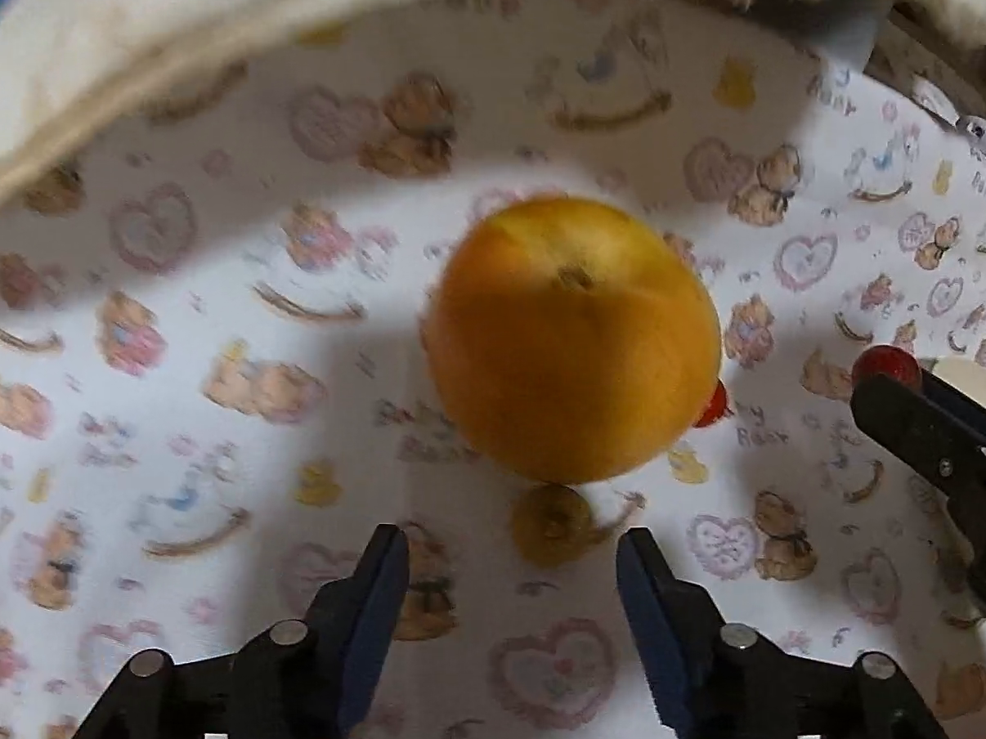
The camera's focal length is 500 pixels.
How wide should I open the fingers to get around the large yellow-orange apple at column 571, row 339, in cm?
8 centimetres
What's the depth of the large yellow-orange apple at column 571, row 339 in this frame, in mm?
110 millimetres
